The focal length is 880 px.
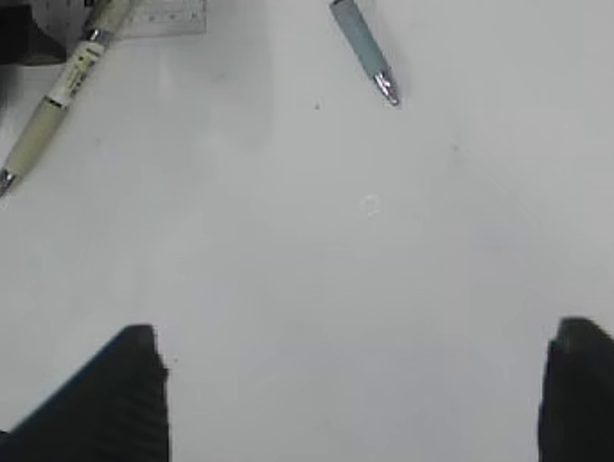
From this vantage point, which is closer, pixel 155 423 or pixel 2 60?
pixel 155 423

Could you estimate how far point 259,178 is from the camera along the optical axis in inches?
16.36

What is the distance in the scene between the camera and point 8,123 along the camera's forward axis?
43.5 cm

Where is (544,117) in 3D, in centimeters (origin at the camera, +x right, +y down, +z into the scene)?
(10.9, -5.2, 39.5)

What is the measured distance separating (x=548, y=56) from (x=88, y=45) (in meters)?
0.217

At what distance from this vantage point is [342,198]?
0.409 meters

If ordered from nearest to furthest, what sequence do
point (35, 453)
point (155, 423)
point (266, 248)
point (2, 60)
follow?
1. point (35, 453)
2. point (155, 423)
3. point (2, 60)
4. point (266, 248)

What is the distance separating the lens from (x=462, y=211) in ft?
1.314

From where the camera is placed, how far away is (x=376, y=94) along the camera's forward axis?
40.8cm

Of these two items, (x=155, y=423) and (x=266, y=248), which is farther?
(x=266, y=248)

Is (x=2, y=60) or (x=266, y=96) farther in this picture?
(x=266, y=96)

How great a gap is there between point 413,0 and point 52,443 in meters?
0.349

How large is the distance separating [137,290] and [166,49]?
4.54 inches

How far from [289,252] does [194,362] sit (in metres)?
0.067

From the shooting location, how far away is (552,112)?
39.5 cm

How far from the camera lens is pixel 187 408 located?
0.420 metres

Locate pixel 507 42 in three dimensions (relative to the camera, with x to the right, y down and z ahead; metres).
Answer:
(0.093, -0.087, 0.399)

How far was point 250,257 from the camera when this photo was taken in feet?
1.364

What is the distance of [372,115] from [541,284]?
0.109 meters

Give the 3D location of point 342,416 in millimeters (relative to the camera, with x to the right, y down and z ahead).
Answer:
(16, 84, 408)

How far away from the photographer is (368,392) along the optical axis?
0.406 metres

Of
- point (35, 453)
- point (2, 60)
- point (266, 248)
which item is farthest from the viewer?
point (266, 248)

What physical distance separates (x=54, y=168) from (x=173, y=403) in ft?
0.411
